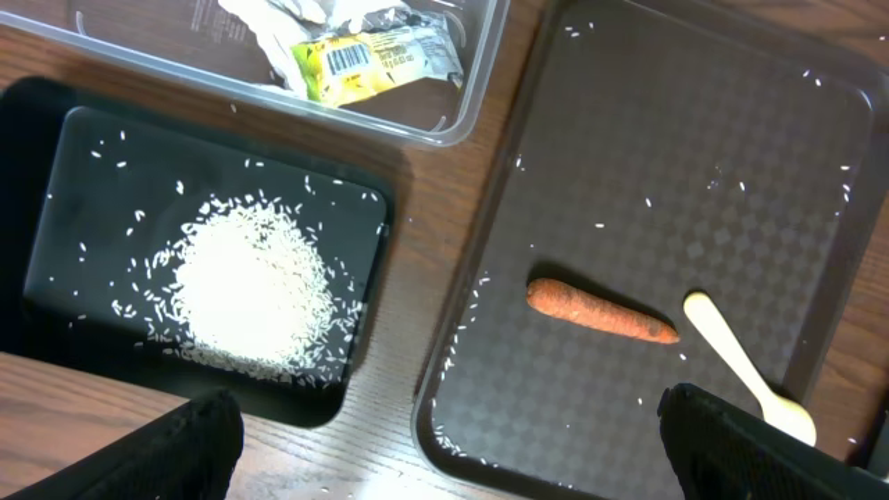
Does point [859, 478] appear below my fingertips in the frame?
yes
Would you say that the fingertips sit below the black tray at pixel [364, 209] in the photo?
yes
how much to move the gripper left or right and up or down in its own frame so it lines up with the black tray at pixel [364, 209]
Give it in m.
left 0.064 meters, down 0.052 meters
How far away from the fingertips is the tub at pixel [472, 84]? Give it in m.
~0.297 meters
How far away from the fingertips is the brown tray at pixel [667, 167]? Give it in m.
~0.328 meters
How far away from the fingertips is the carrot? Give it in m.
~0.272 meters
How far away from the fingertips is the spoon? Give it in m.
~0.360 meters
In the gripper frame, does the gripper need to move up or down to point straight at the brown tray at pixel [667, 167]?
down
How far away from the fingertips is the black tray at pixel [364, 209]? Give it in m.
~0.268 meters
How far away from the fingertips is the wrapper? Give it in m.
~0.254 meters
